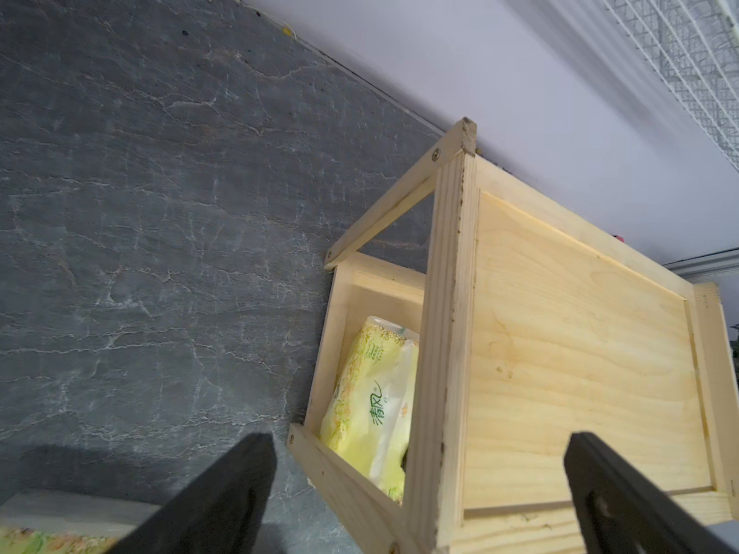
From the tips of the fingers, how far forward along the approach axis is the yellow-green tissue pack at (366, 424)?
109mm
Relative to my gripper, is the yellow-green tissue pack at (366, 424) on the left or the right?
Left
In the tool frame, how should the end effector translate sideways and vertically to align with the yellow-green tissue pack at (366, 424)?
Left 38mm and down 125mm
